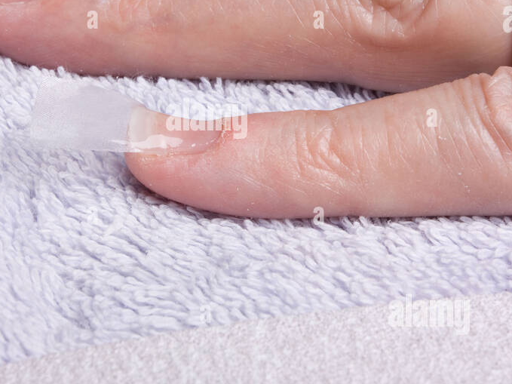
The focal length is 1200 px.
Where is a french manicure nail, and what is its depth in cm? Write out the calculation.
Pixel: (109, 122)
Endpoints: (33, 110), (217, 139)
Size in the image = sqrt((217 - 33)**2 + (139 - 110)**2) = 186 px
Physical size ~ 2.7 cm
Depth = focal length * physical size / size in the image = 1200 * 2.7 / 186 = 17.4 cm
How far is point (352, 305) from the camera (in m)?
0.163
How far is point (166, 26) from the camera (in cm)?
19.7
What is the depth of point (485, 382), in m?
0.154
